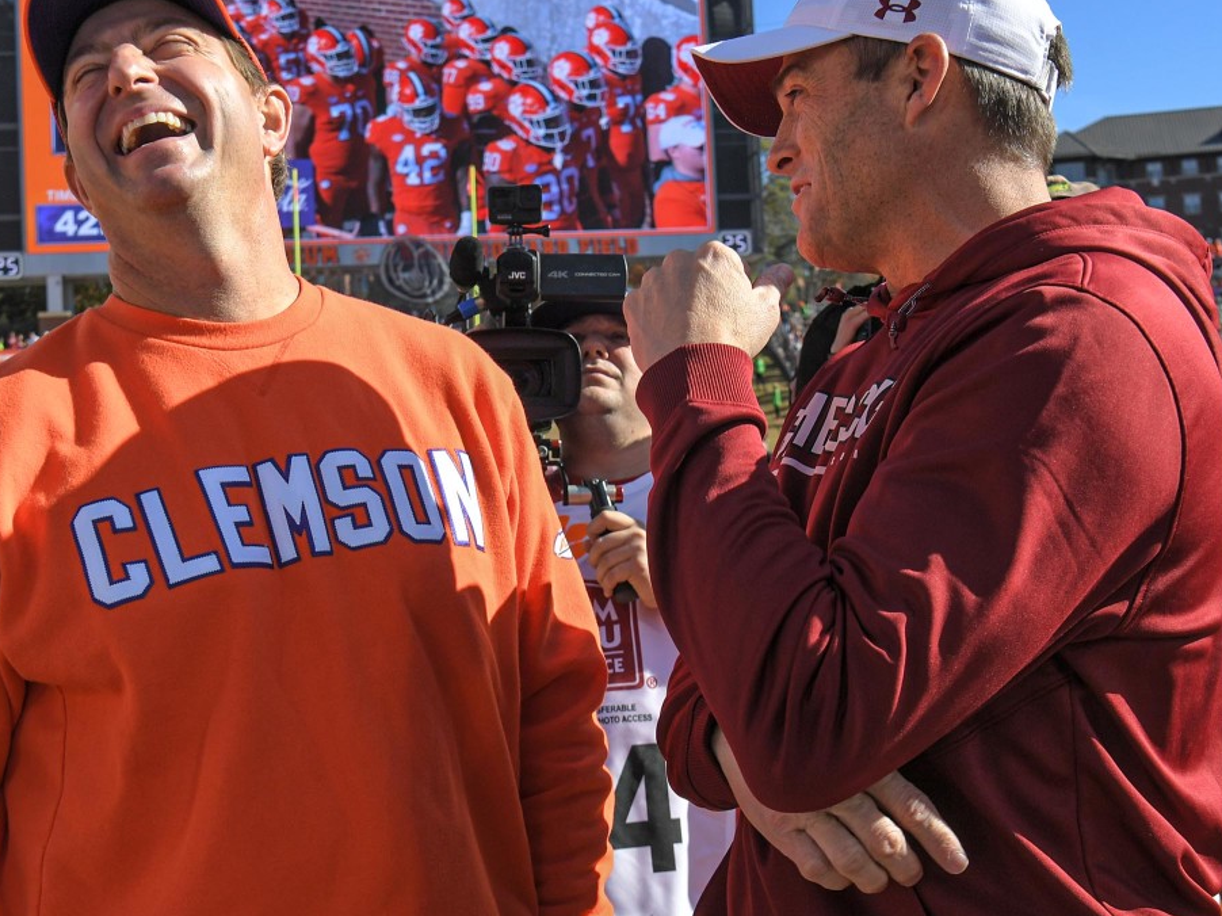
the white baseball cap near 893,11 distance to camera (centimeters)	142.6
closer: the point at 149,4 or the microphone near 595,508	point at 149,4
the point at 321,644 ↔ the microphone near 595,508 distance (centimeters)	65.0
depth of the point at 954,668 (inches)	48.8
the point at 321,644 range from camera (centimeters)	144.8
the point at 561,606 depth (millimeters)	1629
